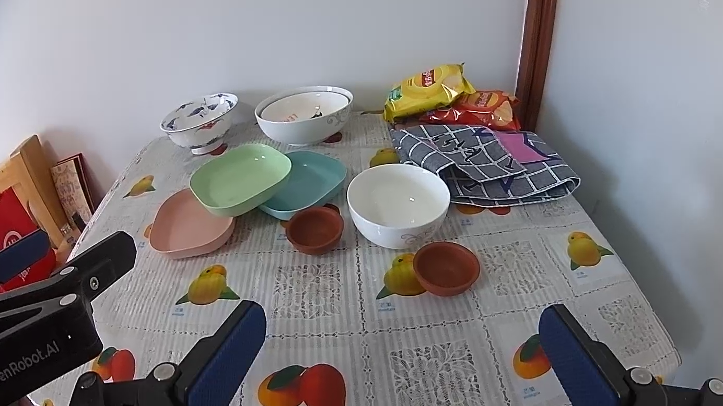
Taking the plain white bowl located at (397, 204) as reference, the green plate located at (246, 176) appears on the left side in the photo.
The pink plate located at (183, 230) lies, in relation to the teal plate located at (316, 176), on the left side of it in the image.
